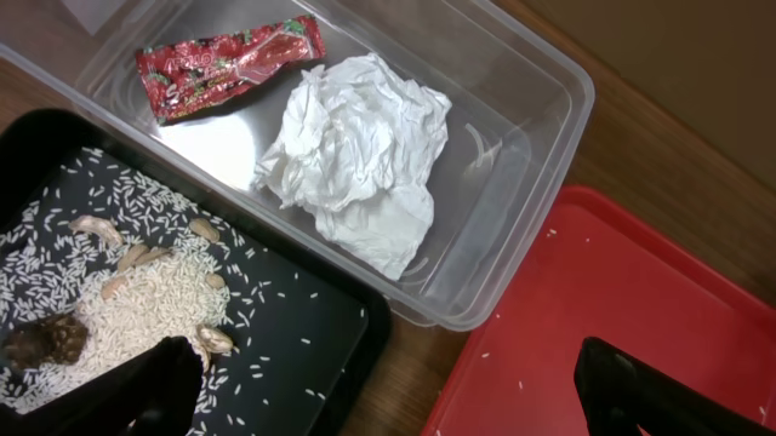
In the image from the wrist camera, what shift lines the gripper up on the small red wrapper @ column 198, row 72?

Correction is 5.6 in to the left and 1.7 in up.

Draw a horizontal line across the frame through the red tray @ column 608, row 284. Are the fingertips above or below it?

The fingertips appear below the red tray @ column 608, row 284 in the frame.

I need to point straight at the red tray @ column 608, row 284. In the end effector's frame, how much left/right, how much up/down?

In the gripper's own frame, pointing the fingers straight at the red tray @ column 608, row 284 calls for a shift of 7.5 in to the right and 5.1 in down.

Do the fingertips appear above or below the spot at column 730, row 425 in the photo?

In the photo, the fingertips are above the spot at column 730, row 425.

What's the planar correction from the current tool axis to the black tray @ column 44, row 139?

Correction is 9.0 in to the left and 0.2 in up.

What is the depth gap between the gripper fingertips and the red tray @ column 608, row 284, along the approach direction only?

Still 8.3 in.

